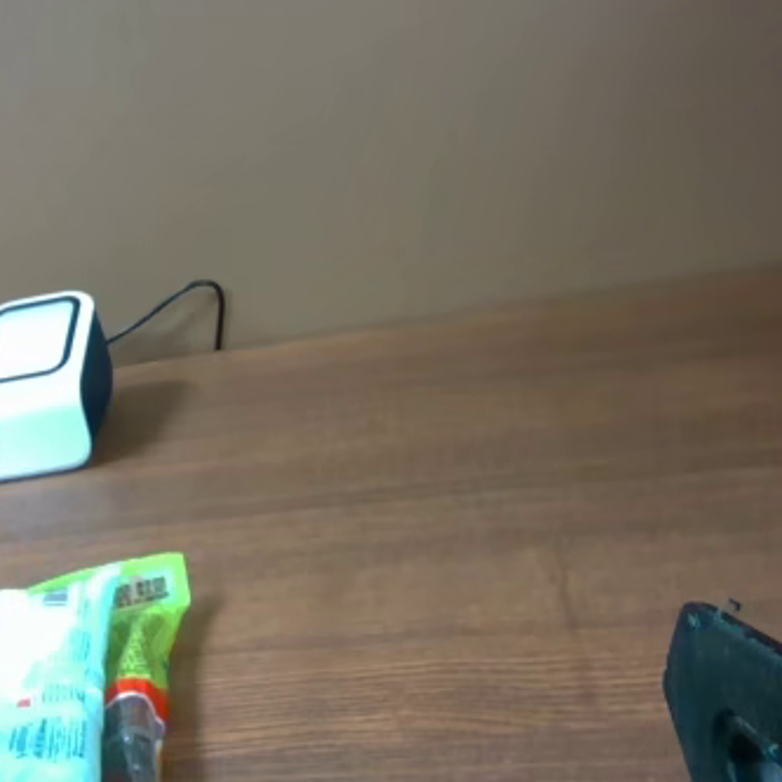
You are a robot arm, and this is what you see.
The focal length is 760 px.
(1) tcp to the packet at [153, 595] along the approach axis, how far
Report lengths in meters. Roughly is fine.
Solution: 0.20 m
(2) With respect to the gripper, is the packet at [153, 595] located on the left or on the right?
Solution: left
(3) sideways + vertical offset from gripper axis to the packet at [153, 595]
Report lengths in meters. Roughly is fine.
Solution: left: 0.07 m / down: 0.17 m
